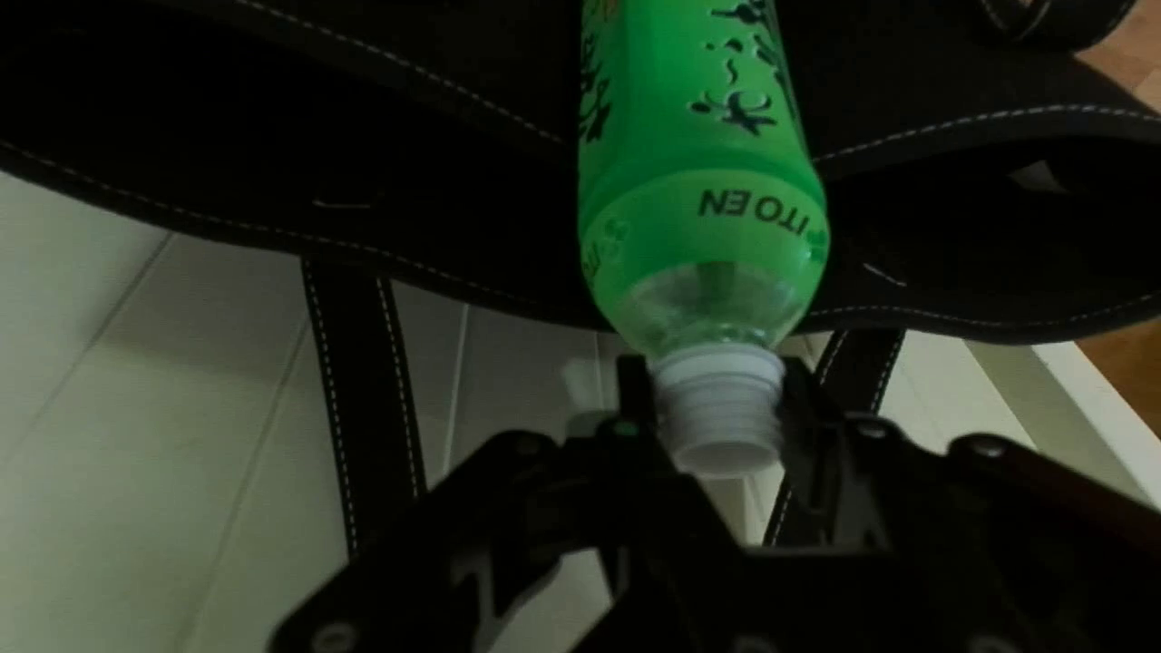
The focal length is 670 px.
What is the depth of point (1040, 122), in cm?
20.2
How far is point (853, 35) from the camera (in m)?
0.240
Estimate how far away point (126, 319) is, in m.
0.323
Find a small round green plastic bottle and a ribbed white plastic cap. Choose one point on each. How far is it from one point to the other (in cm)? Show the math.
Small round green plastic bottle: pixel (703, 202), depth ≈ 15.3 cm
Ribbed white plastic cap: pixel (715, 379), depth ≈ 14.7 cm
Gap in the image plane ≈ 4.0 cm
Depth gap = 15.3 - 14.7 = 0.6 cm
Straight-line distance = √(gap in the image plane² + depth gap²) = √(4.0² + 0.6²) = 4.0 cm
